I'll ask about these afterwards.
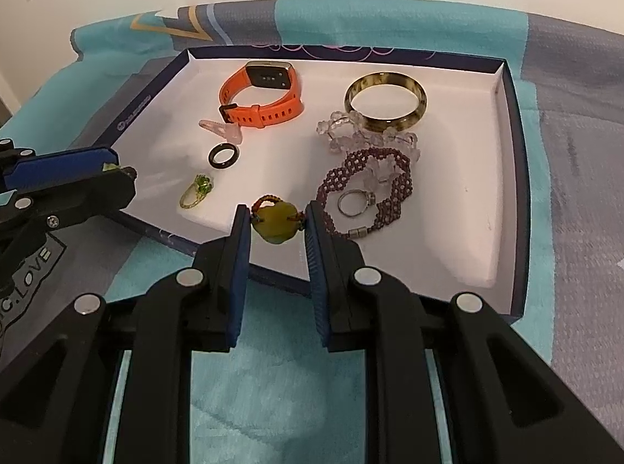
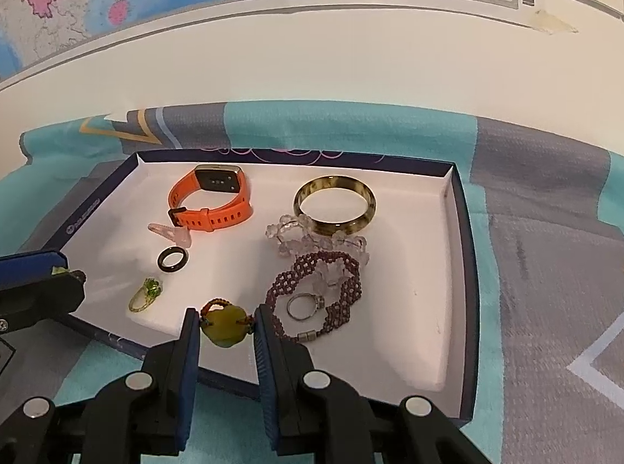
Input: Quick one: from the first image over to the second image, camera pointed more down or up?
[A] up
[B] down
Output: [A] up
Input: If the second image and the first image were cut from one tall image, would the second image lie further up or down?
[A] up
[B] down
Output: [A] up
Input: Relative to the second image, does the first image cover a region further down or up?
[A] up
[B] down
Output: [B] down
